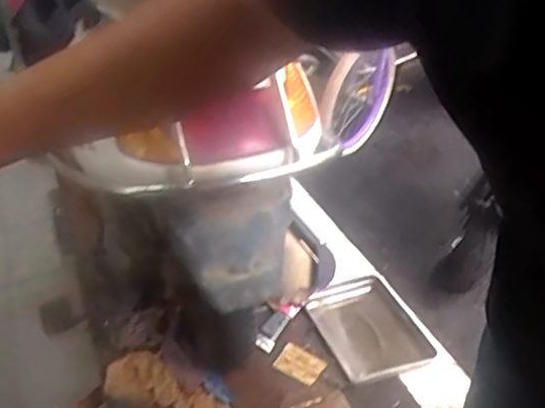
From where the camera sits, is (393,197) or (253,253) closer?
(253,253)

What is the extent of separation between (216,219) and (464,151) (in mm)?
1524

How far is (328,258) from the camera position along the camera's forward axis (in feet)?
4.11

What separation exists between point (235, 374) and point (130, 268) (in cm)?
32.4

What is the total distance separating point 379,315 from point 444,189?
25.87 inches

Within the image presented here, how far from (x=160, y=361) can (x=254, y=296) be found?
0.37 m

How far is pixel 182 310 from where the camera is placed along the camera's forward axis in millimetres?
1357

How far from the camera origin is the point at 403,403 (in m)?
1.50

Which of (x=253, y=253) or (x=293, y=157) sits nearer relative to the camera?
(x=293, y=157)

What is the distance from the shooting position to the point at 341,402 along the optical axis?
1414 mm

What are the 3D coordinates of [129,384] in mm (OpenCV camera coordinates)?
(-293, 369, 1265)

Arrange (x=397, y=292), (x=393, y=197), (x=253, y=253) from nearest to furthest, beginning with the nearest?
(x=253, y=253) < (x=397, y=292) < (x=393, y=197)

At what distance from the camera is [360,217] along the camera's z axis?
2.13 meters

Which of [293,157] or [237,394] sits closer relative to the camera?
[293,157]

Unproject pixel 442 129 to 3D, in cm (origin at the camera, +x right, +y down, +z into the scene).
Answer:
(66.8, -29.1, 242.1)

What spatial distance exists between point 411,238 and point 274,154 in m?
1.19

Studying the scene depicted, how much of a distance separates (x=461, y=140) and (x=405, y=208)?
0.43 m

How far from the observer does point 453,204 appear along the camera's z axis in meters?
2.01

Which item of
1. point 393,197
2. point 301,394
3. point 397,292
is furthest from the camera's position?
point 393,197

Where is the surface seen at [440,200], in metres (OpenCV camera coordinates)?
(0.579, -0.012, 2.126)

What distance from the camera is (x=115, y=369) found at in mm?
1306

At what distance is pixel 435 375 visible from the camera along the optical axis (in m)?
1.54

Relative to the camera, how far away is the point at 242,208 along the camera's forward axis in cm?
101.6
